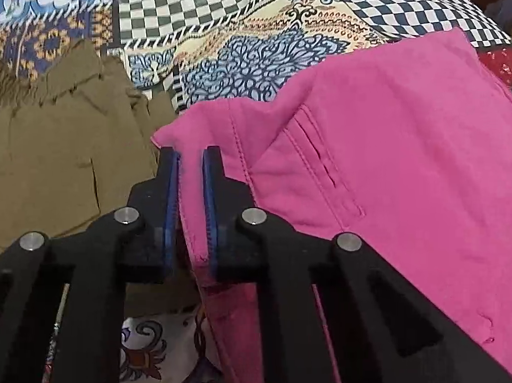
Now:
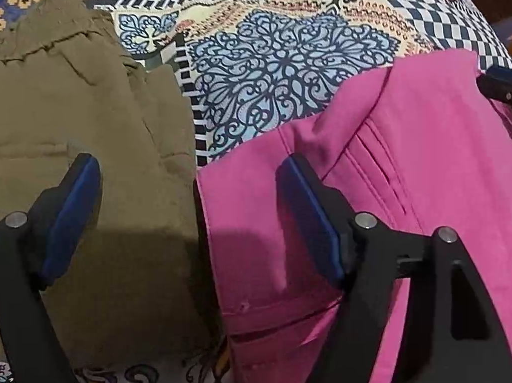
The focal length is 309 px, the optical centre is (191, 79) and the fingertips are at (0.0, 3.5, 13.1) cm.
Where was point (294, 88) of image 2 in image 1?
[252, 96]
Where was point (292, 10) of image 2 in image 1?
[265, 31]
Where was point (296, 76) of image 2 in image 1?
[254, 86]
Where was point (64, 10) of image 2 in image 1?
[81, 59]
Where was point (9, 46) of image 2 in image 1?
[42, 91]
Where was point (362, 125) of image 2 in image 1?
[297, 110]
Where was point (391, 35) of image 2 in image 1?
[341, 39]
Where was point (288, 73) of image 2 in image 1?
[249, 86]
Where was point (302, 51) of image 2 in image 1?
[261, 66]
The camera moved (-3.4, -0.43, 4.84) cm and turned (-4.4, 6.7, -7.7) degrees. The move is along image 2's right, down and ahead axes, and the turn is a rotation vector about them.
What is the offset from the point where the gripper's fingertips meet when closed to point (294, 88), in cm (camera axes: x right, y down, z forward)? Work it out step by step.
In image 1: (252, 96)
Lens distortion: small
Without the rotation = (252, 96) rotated by (4.4, -6.7, 7.7) degrees = (214, 78)
Disparity in x = 214 - 294 = -80 px
Pixels from centre = 214 - 191 = 23 px
Depth = (focal length * move right - pixels from centre * move ahead) / disparity = (309 * (-3.4) - 23 * 4.84) / (-80) = (-1050.6 - 111.32) / (-80) = -1161.92 / (-80) = 14.5 cm
Right of the camera: about 5.0 cm
Down from the camera: about 0.5 cm
Offset = (right, down, depth) - fingertips = (5.0, 0.5, 14.5) - (0.0, 3.5, 13.1) = (5.0, -3.0, 1.4) cm
Would closing now pinch that exact spot? no
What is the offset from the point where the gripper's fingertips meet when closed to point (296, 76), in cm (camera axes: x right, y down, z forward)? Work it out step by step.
In image 1: (254, 86)
Lens distortion: small
Without the rotation = (254, 86) rotated by (4.4, -6.7, 7.7) degrees = (217, 68)
Disparity in x = 217 - 296 = -79 px
Pixels from centre = 217 - 191 = 26 px
Depth = (focal length * move right - pixels from centre * move ahead) / disparity = (309 * (-3.4) - 26 * 4.84) / (-79) = (-1050.6 - 125.84) / (-79) = -1176.44 / (-79) = 14.9 cm
Right of the camera: about 5.3 cm
Down from the camera: about -0.2 cm
Offset = (right, down, depth) - fingertips = (5.3, -0.2, 14.9) - (0.0, 3.5, 13.1) = (5.3, -3.7, 1.8) cm
Would closing now pinch that exact spot? no
